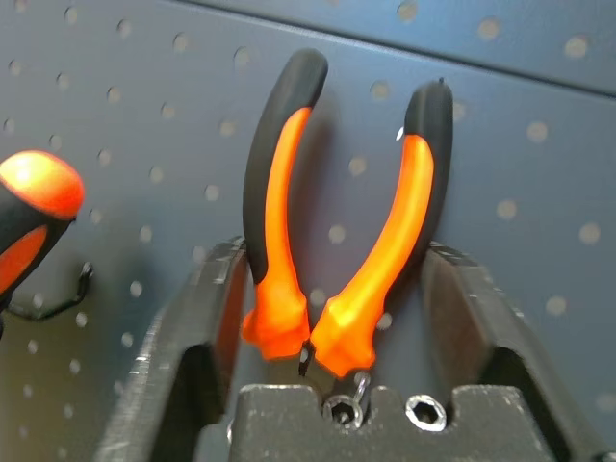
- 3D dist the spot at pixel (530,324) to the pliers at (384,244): 0.06m
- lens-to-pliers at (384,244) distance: 0.12m
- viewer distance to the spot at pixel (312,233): 0.14m
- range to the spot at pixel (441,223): 0.13m
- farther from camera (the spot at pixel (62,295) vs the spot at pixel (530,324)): the spot at pixel (62,295)
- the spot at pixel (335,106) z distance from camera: 0.13m
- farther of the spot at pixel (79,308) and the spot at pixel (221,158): the spot at pixel (79,308)
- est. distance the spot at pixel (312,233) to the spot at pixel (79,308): 0.12m
